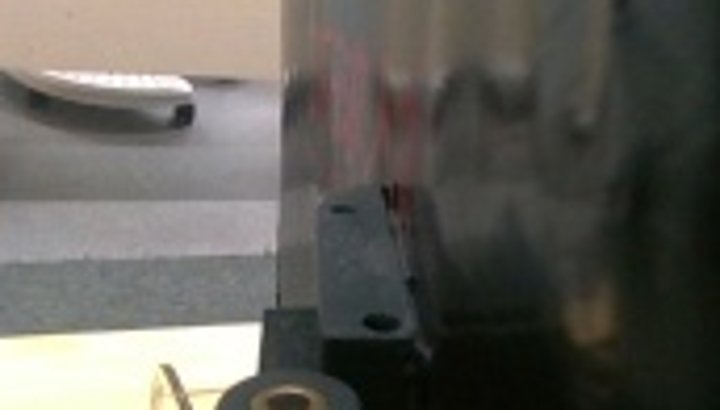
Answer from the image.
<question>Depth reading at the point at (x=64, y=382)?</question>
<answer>0.46 meters</answer>
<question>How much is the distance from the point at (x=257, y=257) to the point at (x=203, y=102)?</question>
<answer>0.67 meters</answer>
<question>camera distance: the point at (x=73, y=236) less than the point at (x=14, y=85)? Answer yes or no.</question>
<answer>yes</answer>
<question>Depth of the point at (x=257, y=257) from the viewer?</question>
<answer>1.69 meters</answer>
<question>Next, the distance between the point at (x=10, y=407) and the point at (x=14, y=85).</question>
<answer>1.85 meters</answer>
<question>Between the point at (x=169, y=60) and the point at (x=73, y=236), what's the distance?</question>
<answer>0.37 meters</answer>
